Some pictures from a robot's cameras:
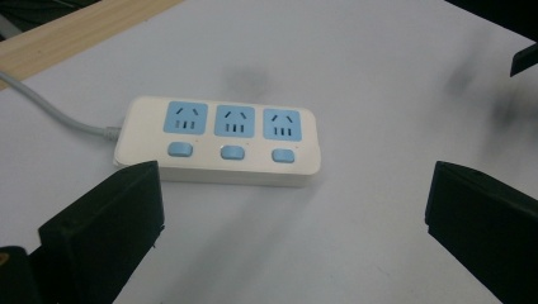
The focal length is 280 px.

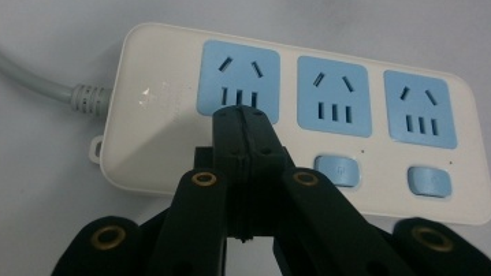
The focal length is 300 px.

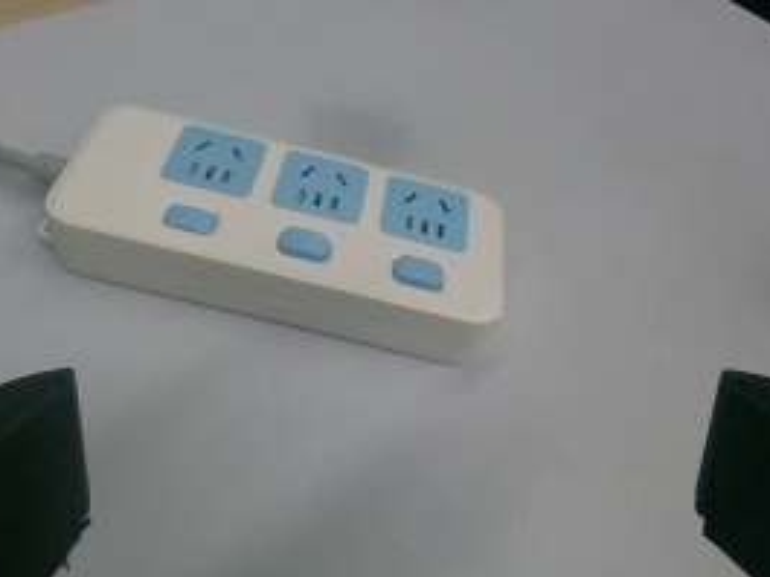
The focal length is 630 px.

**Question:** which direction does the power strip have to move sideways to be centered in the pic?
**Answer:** Right

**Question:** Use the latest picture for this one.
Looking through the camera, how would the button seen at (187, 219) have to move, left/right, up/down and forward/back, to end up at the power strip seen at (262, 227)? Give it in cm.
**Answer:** Right: 2.6 centimetres; down: 0.2 centimetres; forward: 0.5 centimetres

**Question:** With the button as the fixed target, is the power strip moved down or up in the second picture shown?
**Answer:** Down

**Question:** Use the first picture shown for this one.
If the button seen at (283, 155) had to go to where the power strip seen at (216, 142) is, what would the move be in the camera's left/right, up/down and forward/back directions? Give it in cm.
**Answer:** Left: 5.6 centimetres; up: 1.1 centimetres; back: 0.1 centimetres

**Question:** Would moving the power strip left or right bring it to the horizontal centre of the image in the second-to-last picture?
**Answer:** Left

